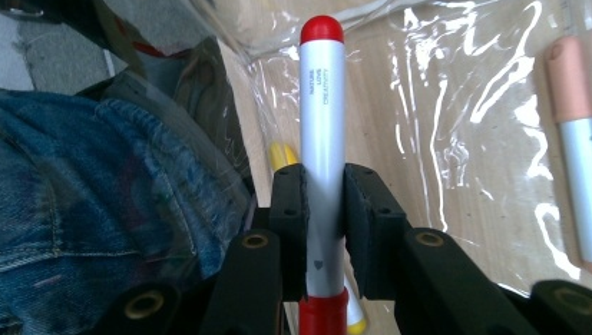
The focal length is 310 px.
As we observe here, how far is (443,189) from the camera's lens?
0.649 ft

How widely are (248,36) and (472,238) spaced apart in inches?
7.84

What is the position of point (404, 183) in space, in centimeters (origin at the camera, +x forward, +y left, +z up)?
(20.2, -7.1, -1.1)

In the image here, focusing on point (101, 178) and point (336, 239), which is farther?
point (101, 178)

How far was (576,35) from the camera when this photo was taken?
0.180m

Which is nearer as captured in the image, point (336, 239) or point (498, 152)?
point (336, 239)

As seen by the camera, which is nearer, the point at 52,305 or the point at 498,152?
the point at 52,305

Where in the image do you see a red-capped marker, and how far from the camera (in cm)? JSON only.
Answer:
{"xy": [323, 103], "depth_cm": 10.1}

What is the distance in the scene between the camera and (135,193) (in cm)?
23.5

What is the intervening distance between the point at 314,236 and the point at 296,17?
165mm

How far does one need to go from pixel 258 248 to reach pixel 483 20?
203 mm

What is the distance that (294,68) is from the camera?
0.700 feet

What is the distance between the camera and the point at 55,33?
996mm

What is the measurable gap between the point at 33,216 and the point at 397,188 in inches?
8.73

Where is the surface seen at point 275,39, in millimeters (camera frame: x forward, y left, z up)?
(212, 14, 88)

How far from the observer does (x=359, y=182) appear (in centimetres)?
9.3

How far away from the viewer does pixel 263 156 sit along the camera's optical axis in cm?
21.7

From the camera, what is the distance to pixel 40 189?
0.194 meters
